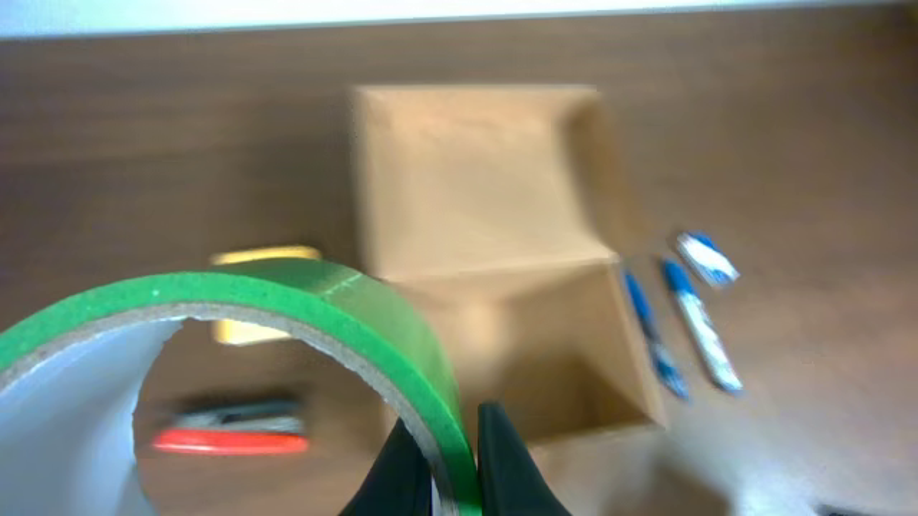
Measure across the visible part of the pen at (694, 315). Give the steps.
Real size: about 14.5 cm
Edge pixels: (668, 260), (731, 391)
Size in the image = sqrt((731 - 668)^2 + (391 - 260)^2) = 145 px
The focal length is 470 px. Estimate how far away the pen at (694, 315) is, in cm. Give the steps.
Distance from the camera = focal length * real size / size in the image = 470 * 14.5 / 145 = 47.0 cm
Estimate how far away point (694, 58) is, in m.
0.620
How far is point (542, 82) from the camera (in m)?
0.557
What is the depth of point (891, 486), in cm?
46.0
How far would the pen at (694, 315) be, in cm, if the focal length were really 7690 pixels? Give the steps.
Distance from the camera = focal length * real size / size in the image = 7690 * 14.5 / 145 = 769.0 cm
